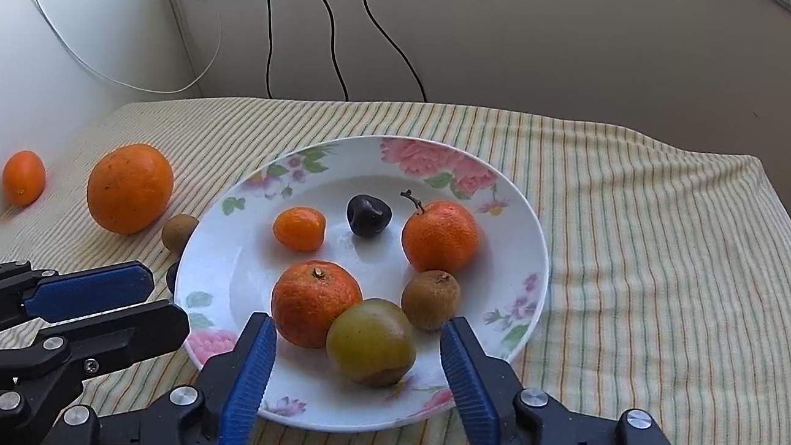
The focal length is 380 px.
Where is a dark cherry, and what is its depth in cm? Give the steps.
Position in the image: (368, 215)
Endpoints: (346, 208), (388, 225)
Size in pixels = √((388 - 346)² + (225 - 208)²) = 45 px
Real size ≈ 2.5 cm
Depth = focal length · real size / size in pixels = 380 · 2.5 / 45 = 21.1 cm
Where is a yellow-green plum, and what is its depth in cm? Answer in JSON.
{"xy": [371, 343], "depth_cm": 12.8}
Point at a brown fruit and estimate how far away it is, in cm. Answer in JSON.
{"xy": [430, 301], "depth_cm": 15.1}
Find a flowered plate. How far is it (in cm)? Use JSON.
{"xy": [527, 226], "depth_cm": 16.3}
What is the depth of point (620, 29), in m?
0.305
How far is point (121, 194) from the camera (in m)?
0.218
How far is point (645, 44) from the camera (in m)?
0.300
